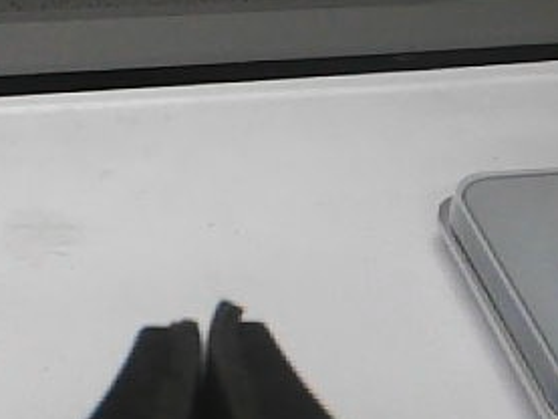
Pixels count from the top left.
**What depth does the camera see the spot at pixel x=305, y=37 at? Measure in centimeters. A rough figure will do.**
62 cm or so.

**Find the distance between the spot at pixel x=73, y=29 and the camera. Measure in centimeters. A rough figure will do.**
I'd say 57 cm.

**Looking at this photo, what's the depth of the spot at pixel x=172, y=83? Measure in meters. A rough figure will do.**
I'd estimate 0.61 m.

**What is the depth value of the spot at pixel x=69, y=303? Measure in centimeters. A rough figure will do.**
Roughly 45 cm.

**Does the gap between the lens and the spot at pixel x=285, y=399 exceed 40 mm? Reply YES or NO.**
YES

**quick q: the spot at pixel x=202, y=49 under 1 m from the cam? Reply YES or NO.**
YES

